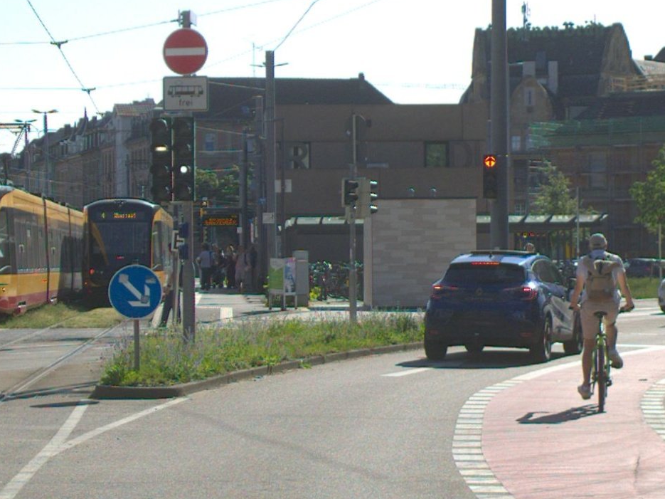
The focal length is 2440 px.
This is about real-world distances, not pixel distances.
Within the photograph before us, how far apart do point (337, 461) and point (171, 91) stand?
42.5 ft

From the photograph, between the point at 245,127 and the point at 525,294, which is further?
the point at 525,294

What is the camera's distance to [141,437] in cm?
2093

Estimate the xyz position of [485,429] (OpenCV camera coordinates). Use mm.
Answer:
(1413, 1650, 22486)

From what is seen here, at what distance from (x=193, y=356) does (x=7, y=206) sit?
98.5 feet

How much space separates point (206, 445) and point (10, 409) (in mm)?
4672

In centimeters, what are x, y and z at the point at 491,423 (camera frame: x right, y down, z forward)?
(151, 164, 2315)

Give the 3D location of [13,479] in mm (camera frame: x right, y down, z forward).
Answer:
(-2223, 1588, 16898)

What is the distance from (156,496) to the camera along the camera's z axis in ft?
52.0

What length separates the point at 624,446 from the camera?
20627 millimetres

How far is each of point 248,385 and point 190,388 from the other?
201cm

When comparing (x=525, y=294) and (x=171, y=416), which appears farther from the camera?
(x=525, y=294)

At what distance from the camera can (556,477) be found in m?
17.8

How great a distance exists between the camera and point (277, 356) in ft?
103

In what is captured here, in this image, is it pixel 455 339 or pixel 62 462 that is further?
pixel 455 339

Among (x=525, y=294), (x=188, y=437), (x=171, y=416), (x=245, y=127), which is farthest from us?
(x=525, y=294)

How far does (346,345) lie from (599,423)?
11.5 meters

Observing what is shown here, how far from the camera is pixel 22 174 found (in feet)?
195

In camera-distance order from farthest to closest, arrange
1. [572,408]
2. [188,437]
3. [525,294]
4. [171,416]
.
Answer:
[525,294], [572,408], [171,416], [188,437]

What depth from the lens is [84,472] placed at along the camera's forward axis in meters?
17.5

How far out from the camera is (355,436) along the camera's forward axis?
21688 mm

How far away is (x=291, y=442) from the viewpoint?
20870mm

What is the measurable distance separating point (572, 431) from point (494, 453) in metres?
2.39
